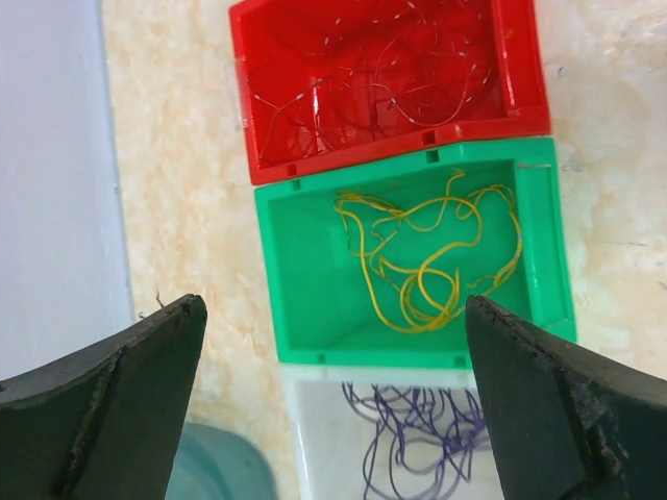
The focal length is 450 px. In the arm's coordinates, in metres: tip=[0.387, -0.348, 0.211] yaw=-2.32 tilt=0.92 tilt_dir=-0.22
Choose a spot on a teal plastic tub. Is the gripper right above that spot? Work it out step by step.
Teal plastic tub: pixel (330, 330)
Where the gripper would land: (484, 252)
Error right in the image: about -0.094 m
Error up in the image: about -0.059 m
Image right, in the arm's axes = (cos(yaw), sin(yaw)) = (cos(-2.32), sin(-2.32)) = (-0.681, -0.732)
Image up, in the arm's axes = (-sin(yaw), cos(yaw)) = (0.732, -0.681)
Move = error right * image right + error up * image up = -0.094 * (-0.681, -0.732) + (-0.059) * (0.732, -0.681) = (0.021, 0.109) m
New position = tip + move = (0.387, -0.348) + (0.021, 0.109) = (0.408, -0.239) m
Length of the move = sqrt(0.021^2 + 0.109^2) = 0.111 m
Lined up (within 0.02 m)? 0.111 >= 0.02, so no
